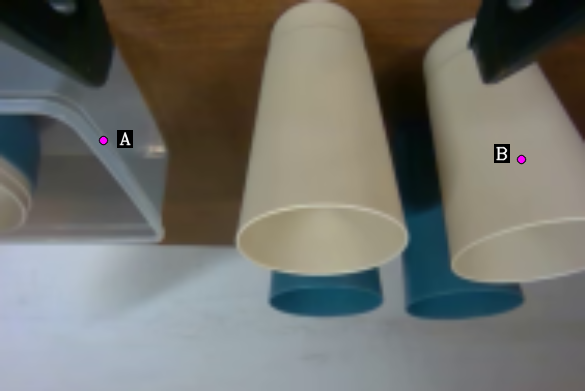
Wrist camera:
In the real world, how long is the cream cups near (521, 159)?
Around 179 millimetres
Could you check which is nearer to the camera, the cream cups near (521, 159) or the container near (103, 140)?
The cream cups
